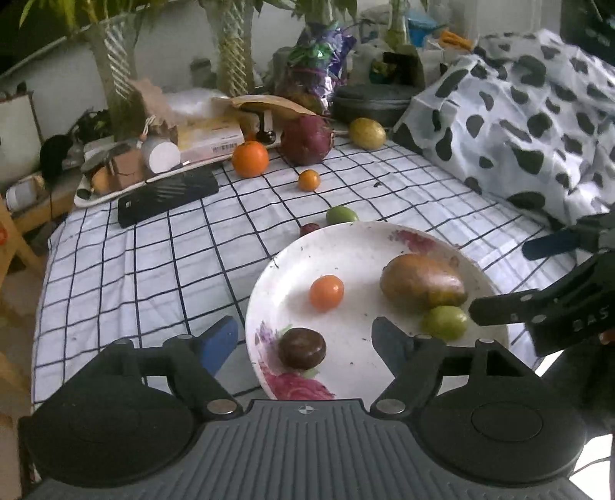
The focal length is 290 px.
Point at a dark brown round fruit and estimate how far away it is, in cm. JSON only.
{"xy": [302, 348], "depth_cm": 18.0}
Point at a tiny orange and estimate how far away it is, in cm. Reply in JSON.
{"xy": [250, 157], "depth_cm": 36.2}
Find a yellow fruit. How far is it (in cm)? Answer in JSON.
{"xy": [366, 132], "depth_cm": 42.3}
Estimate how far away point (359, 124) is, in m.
0.425
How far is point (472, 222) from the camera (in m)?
0.316
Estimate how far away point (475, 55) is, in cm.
44.2
